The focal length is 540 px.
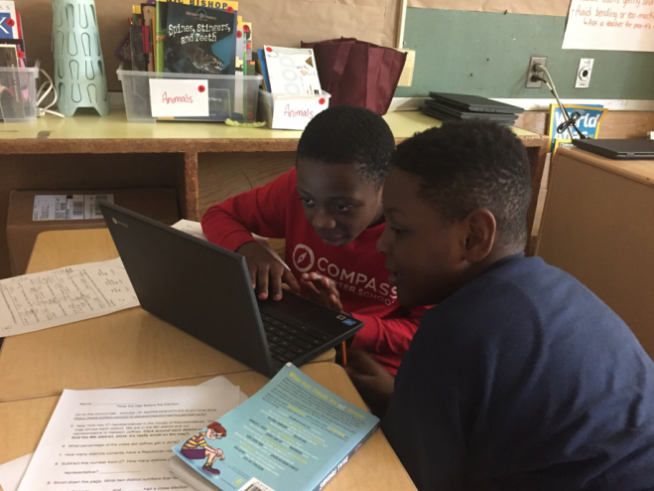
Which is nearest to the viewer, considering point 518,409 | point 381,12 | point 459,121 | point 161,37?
point 518,409

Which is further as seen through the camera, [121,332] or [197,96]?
[197,96]

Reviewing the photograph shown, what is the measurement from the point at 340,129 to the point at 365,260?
0.30 m

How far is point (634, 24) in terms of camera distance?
2.23 metres

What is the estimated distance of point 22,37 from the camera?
5.21 ft

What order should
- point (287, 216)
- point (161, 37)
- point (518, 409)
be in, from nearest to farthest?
point (518, 409) < point (287, 216) < point (161, 37)

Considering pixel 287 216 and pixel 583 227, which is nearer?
pixel 287 216

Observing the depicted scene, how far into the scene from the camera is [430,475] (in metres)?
0.62

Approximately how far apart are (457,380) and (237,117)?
1.27 m

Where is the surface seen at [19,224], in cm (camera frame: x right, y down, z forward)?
(-88, -6, 155)

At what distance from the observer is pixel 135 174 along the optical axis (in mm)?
1919

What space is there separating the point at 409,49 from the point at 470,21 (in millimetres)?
268

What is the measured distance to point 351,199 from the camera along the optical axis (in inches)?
39.9

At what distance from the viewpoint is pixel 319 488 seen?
21.7 inches

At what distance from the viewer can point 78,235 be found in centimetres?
118

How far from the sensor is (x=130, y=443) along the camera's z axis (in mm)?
604

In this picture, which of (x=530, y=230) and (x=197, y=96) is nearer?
(x=197, y=96)

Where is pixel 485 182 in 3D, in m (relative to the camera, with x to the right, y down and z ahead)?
(0.21, -0.08, 0.70)

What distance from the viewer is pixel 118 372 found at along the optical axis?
2.43 ft

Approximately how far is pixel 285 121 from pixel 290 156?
13.8 inches

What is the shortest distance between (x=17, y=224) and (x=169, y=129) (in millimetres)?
513

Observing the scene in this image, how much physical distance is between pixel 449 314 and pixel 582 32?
203cm

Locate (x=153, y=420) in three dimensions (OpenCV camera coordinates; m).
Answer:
(-0.21, 0.21, 0.64)
